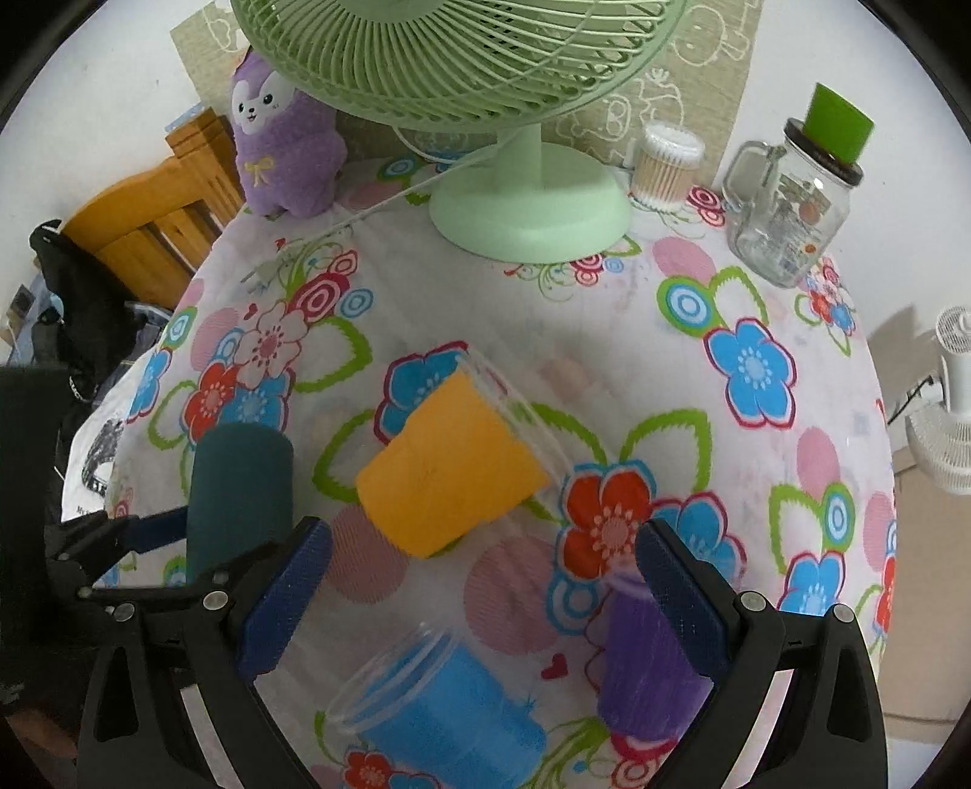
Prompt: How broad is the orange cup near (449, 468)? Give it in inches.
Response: 2.4 in

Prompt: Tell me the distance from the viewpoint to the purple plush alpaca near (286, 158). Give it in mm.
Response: 250 mm

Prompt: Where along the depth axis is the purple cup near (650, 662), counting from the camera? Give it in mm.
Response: 112 mm

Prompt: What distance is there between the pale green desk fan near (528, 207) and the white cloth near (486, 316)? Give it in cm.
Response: 10.2 cm

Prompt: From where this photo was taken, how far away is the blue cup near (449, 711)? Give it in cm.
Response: 10.8 cm

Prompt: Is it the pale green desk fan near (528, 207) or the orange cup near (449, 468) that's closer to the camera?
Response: the orange cup

